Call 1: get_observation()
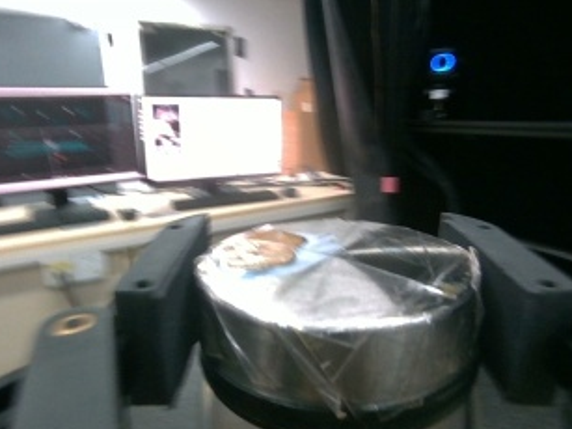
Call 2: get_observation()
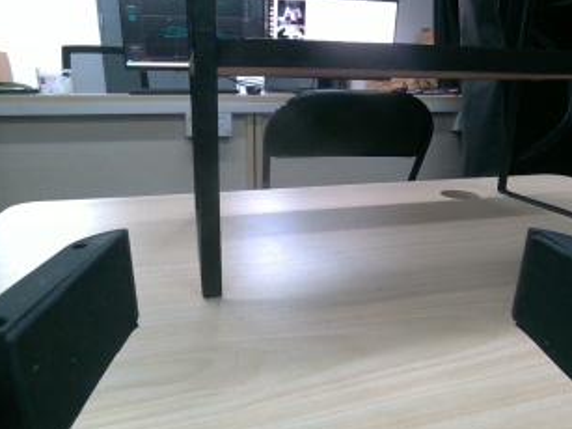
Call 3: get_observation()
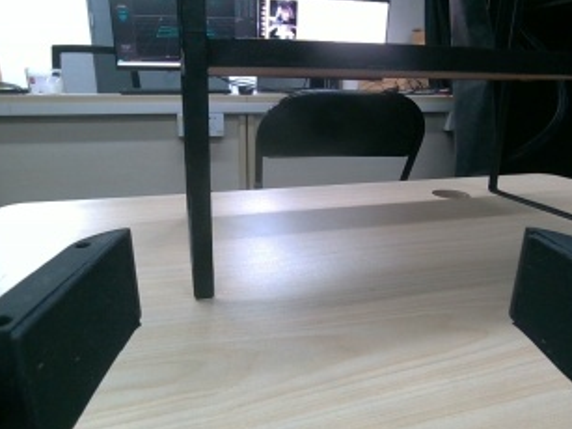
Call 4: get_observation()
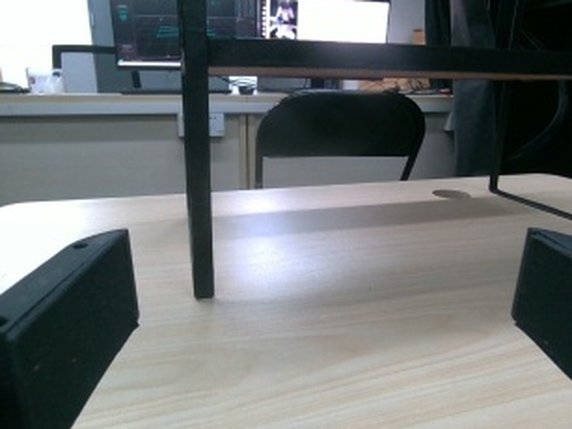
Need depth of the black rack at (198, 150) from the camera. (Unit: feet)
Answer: 0.9
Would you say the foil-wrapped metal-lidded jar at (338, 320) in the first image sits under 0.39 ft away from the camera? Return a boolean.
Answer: True
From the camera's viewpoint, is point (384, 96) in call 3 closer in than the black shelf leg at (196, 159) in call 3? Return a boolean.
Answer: False
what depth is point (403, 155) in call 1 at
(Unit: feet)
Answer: 4.7
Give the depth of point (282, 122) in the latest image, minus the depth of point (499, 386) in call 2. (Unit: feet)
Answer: 2.8
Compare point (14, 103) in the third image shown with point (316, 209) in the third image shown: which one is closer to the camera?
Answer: point (316, 209) in the third image shown
